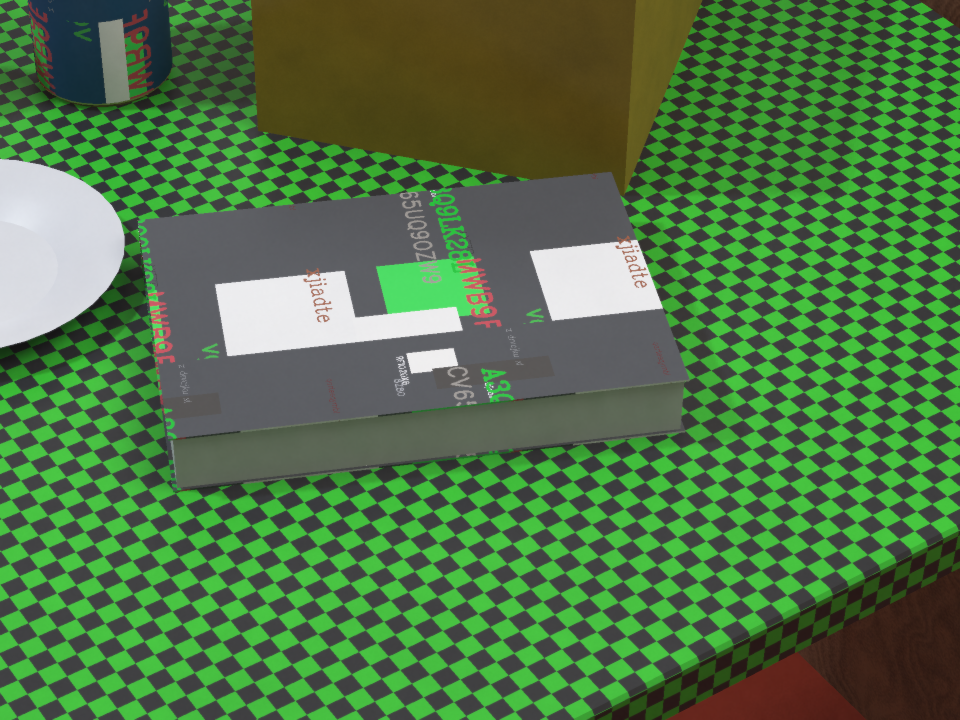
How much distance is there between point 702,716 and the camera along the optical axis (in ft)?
6.996

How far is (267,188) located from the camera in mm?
1328

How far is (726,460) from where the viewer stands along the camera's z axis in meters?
1.175

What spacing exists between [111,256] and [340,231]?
11.4 cm

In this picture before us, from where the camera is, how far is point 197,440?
1139 mm

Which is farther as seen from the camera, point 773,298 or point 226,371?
point 773,298

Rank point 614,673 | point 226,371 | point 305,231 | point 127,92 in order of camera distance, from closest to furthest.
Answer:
1. point 614,673
2. point 226,371
3. point 305,231
4. point 127,92

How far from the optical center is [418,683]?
42.08 inches

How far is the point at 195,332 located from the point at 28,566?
0.462ft

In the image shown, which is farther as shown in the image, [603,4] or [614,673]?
[603,4]

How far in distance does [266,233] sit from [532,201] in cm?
13.2

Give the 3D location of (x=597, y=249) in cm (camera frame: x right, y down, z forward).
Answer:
(5.7, -5.3, 124.0)

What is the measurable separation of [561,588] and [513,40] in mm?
312

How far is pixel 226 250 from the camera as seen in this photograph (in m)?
1.236

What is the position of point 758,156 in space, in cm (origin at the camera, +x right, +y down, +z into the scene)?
(14.7, -10.7, 135.5)

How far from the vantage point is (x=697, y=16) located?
1.457 m

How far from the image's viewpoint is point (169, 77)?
55.27 inches
